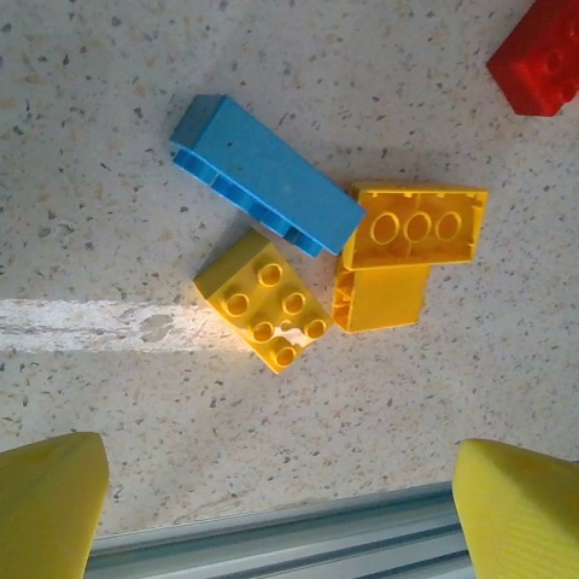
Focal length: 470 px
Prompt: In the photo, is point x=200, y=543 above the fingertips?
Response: No

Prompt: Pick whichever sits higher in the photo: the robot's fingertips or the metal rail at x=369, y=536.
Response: The robot's fingertips

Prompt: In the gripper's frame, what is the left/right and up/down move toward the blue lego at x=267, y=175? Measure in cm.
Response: 0.4 centimeters to the left, 3.8 centimeters up

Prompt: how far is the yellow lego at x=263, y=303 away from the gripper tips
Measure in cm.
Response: 8.7 centimeters

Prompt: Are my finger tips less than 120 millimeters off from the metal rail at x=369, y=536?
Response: No

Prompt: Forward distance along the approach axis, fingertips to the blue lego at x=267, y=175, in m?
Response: 0.077 meters

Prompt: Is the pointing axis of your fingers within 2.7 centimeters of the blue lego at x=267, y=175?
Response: No

